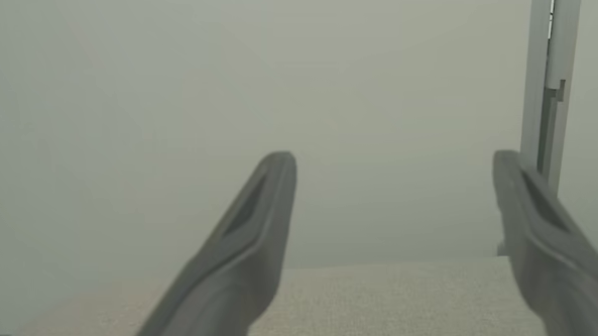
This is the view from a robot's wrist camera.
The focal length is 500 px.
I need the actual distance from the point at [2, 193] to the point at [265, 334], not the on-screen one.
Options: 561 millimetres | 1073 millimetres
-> 561 millimetres
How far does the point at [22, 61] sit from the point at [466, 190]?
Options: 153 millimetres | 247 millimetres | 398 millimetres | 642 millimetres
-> 642 millimetres
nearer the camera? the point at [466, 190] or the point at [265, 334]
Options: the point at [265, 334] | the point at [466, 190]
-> the point at [265, 334]
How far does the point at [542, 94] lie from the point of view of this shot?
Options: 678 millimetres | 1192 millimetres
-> 678 millimetres
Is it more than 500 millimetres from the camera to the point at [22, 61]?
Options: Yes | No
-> Yes
